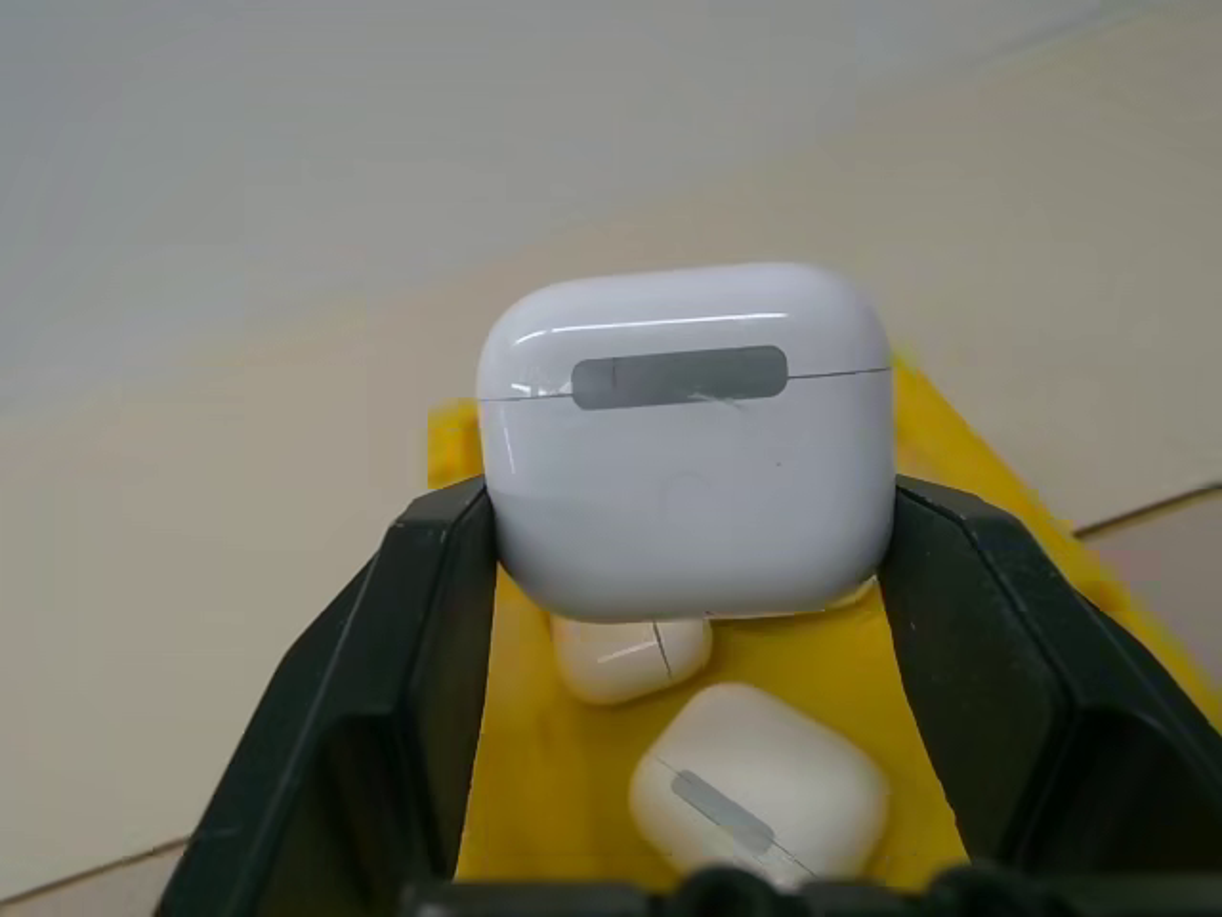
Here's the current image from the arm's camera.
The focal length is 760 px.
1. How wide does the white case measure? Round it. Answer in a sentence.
To fit around the white case, the fingers should spread 5 centimetres.
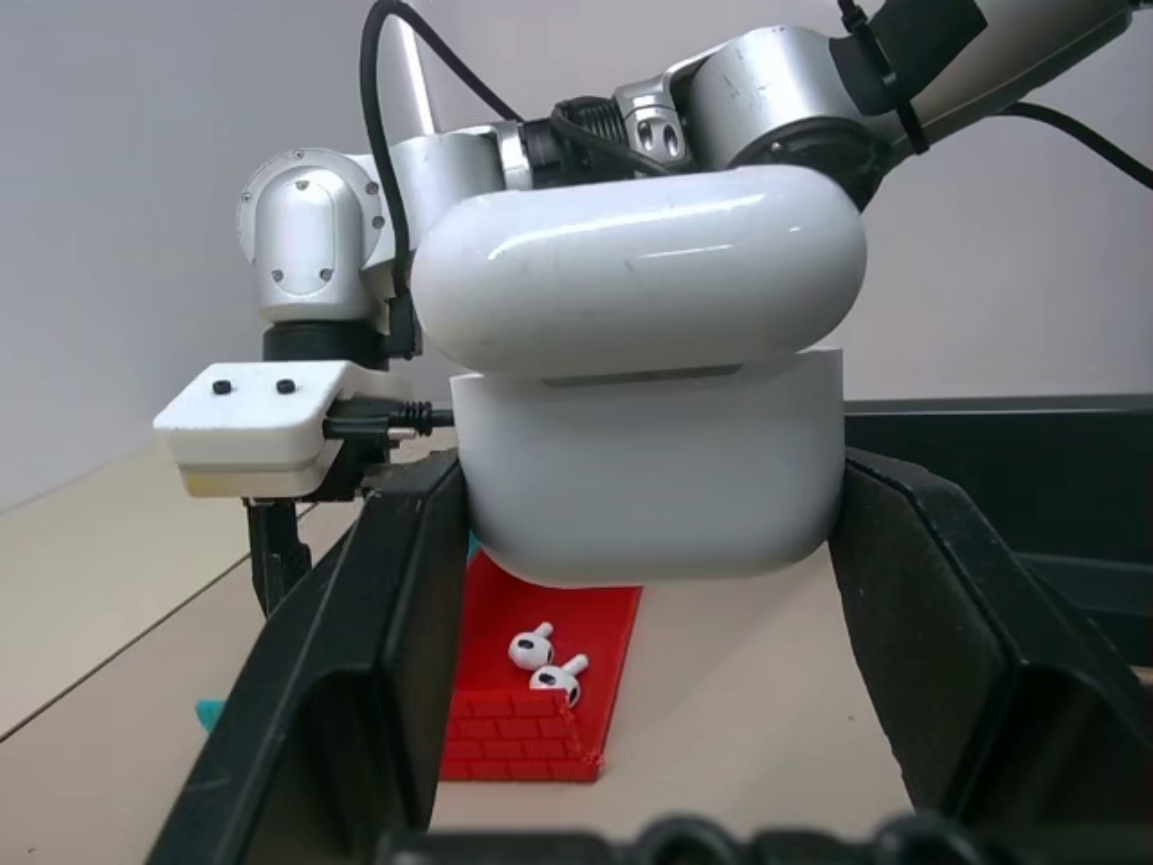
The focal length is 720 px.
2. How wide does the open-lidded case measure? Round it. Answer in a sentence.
To fit around the open-lidded case, the fingers should spread 5 centimetres.
